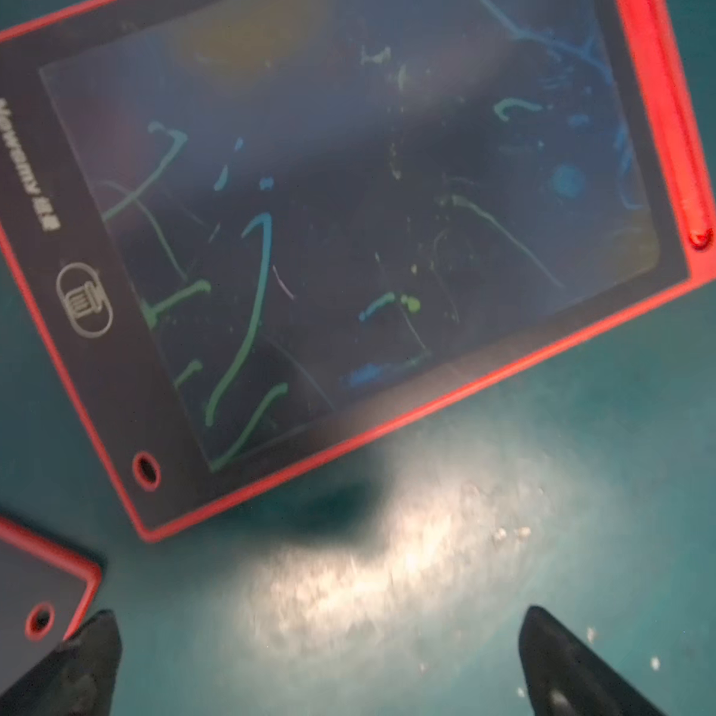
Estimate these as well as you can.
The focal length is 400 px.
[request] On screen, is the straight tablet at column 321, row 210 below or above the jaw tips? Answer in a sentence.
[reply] The straight tablet at column 321, row 210 appears above the jaw tips in the image.
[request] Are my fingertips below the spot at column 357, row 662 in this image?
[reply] No.
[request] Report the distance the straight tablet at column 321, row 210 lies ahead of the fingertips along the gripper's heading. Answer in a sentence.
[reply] For the fingertips to be even with the straight tablet at column 321, row 210, the arm must advance 0.075 m.
